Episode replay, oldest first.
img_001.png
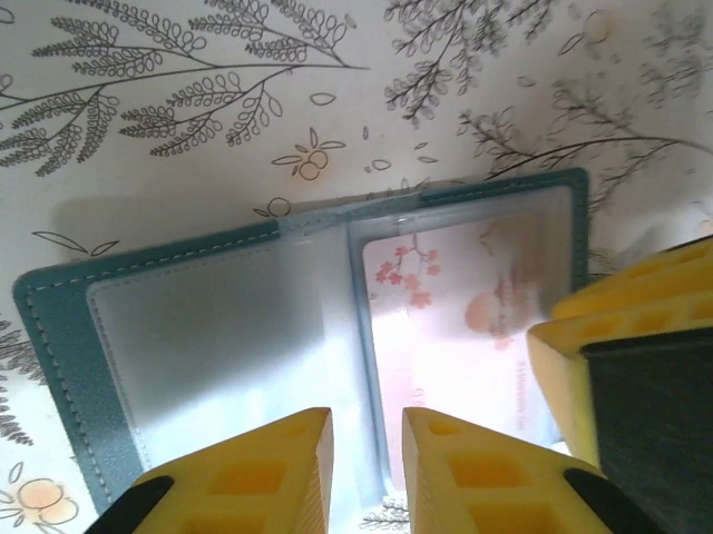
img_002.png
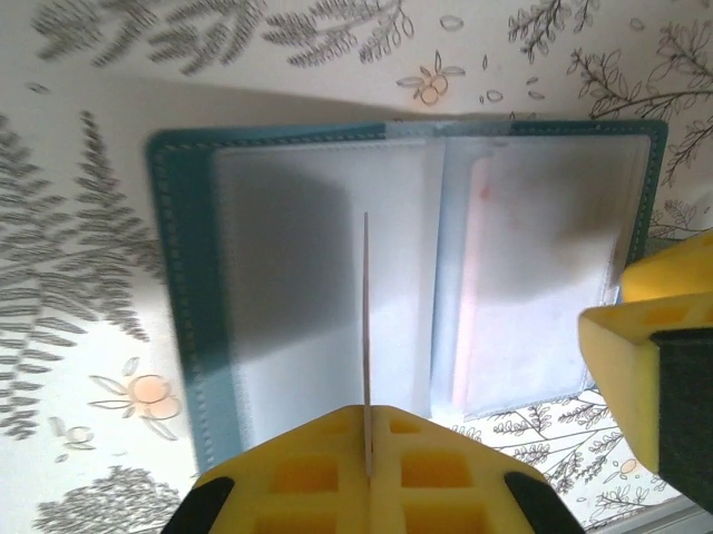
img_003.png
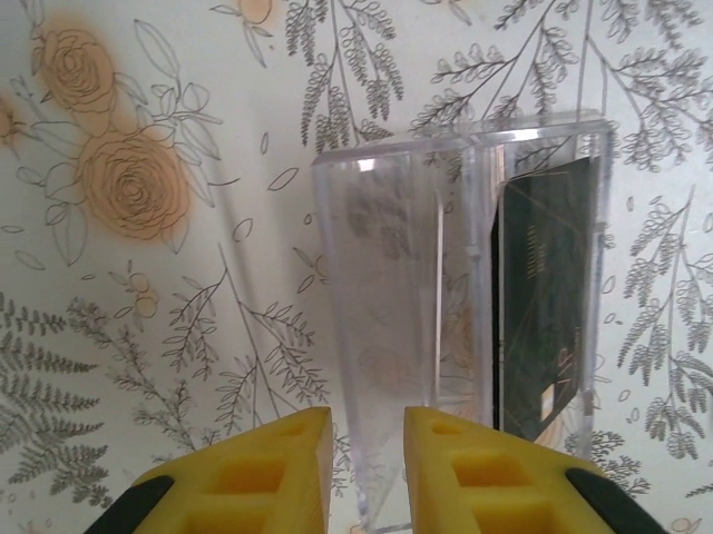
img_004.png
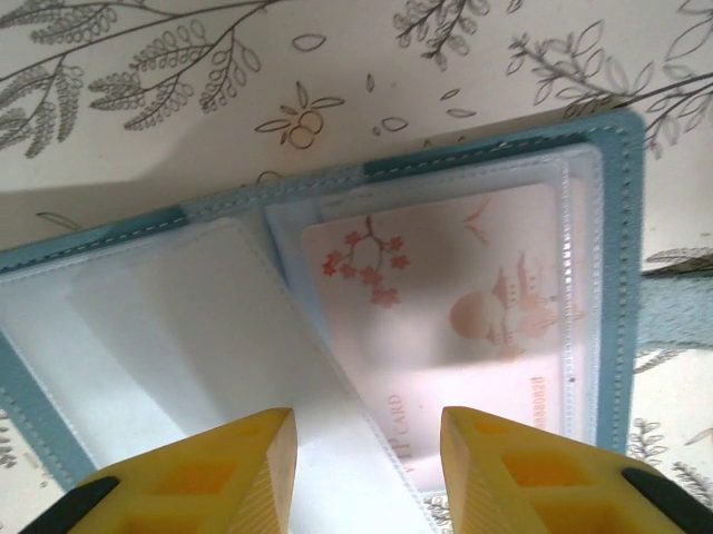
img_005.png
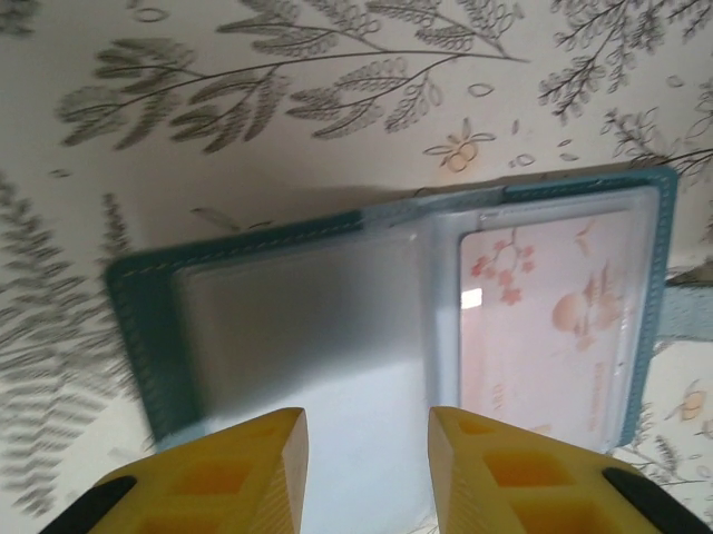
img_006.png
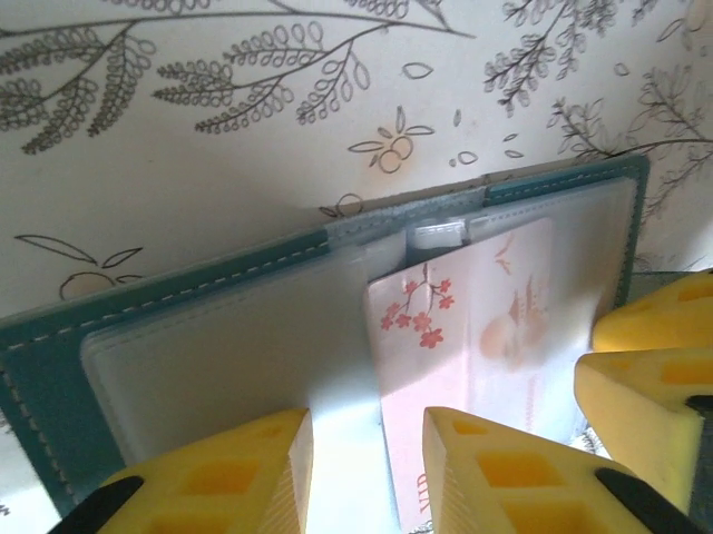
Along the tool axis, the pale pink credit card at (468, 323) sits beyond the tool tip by 2.2 centimetres.
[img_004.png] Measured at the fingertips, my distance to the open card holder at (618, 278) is 7.0 centimetres.
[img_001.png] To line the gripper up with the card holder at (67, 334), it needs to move 7.7 centimetres to the left.
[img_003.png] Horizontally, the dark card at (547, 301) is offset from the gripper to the right.
